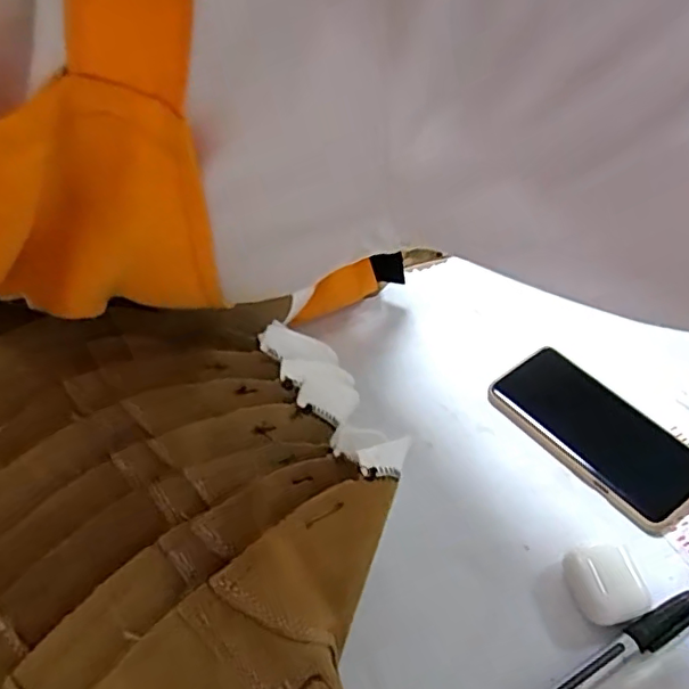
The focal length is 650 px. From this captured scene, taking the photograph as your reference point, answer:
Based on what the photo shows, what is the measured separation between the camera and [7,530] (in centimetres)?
26.4

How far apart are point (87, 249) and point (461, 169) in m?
0.151

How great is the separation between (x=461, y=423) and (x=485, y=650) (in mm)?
175

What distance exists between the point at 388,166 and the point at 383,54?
37 mm

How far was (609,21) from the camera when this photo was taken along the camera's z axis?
137 mm

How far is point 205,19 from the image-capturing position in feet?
0.537

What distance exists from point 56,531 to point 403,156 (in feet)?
0.653

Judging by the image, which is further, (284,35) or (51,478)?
(51,478)

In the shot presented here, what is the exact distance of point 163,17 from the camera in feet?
0.544

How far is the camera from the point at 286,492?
30.2cm

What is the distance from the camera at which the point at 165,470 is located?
27.8 cm

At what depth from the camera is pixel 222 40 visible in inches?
6.61

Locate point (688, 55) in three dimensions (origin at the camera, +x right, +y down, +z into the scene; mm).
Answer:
(71, -59, 137)

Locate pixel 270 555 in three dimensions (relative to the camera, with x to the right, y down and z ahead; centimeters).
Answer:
(-3.0, 8.8, 26.0)

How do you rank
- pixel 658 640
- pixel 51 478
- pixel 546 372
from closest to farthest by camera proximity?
pixel 51 478 → pixel 658 640 → pixel 546 372

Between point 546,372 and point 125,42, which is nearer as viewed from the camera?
point 125,42

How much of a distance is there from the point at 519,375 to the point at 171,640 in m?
0.352

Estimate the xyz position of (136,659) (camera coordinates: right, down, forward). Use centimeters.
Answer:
(-7.5, 11.5, 22.6)

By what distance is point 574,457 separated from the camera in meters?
0.460

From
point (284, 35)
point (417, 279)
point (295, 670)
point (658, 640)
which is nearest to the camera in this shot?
point (284, 35)

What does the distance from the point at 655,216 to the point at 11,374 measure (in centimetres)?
28.6

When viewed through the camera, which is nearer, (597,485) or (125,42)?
(125,42)

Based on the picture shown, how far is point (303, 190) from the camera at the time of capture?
0.696ft
